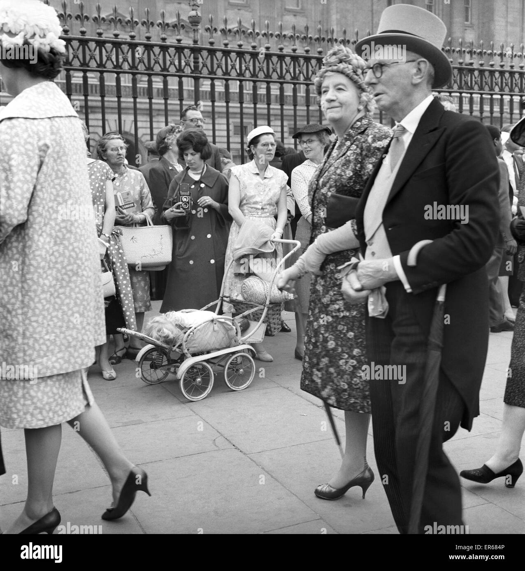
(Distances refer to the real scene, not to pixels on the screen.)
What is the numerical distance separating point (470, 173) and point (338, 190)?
1138mm

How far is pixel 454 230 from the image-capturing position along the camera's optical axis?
7.58 feet

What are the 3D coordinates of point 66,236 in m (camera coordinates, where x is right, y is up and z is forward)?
(-0.78, 0.20, 2.87)

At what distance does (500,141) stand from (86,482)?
535 cm

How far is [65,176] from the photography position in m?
2.87

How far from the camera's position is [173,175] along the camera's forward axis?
7.47m

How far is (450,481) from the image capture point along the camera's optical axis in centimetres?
240

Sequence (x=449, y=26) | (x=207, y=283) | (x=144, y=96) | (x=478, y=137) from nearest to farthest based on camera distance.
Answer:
(x=478, y=137), (x=207, y=283), (x=144, y=96), (x=449, y=26)

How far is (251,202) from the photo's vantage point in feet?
20.9

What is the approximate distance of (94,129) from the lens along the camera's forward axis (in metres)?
22.3

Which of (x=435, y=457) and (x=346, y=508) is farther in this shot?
(x=346, y=508)

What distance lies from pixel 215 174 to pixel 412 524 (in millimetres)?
4721

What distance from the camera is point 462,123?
93.8 inches

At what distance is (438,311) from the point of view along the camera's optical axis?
241 centimetres

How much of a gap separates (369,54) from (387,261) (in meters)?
0.81

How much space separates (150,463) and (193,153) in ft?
11.0

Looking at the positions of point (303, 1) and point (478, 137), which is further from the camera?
point (303, 1)

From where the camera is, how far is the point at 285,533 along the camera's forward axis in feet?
10.1

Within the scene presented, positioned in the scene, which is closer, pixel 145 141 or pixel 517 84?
pixel 517 84

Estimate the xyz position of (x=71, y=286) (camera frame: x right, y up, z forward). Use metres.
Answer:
(-0.77, -0.01, 2.90)

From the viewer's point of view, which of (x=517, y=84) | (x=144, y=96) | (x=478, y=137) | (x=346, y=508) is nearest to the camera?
(x=478, y=137)

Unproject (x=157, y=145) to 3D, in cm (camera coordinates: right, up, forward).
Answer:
(-110, 148, 759)
